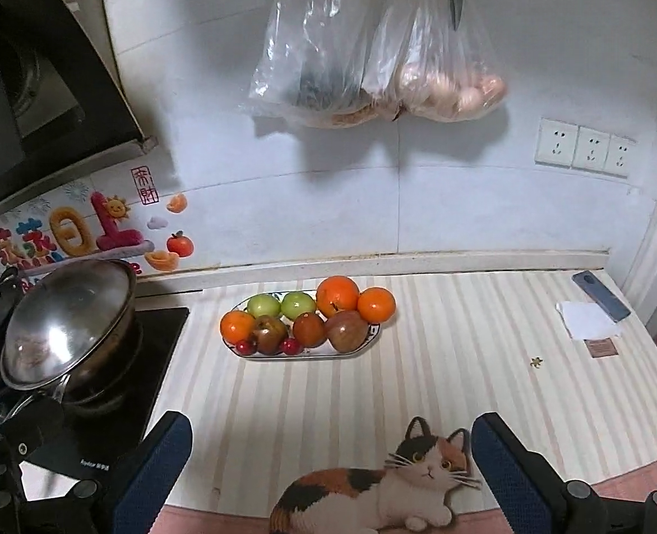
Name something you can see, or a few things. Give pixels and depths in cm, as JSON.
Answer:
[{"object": "phone", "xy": [604, 294], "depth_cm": 58.9}, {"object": "white paper", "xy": [584, 320], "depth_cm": 54.3}]

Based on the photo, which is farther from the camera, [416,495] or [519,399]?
[519,399]

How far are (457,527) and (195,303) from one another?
24.81 inches

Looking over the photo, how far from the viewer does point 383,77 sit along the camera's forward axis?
1.256 ft

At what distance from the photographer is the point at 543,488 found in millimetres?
61

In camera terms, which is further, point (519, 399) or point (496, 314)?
point (496, 314)

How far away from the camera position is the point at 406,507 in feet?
1.119

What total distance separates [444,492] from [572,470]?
0.201 meters

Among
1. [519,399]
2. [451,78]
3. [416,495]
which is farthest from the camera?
[519,399]

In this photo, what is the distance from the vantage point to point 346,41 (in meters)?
0.362

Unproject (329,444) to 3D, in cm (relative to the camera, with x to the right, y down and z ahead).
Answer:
(0.2, 23.9, 42.5)

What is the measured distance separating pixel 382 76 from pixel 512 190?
14.20 inches

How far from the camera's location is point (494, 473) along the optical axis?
0.085 metres

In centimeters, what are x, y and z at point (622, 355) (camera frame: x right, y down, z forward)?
(56.3, 14.4, 46.5)

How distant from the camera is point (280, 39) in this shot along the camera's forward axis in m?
0.344

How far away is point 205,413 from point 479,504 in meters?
0.422

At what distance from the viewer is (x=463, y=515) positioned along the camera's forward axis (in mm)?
321

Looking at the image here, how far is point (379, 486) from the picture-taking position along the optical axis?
14.56 inches
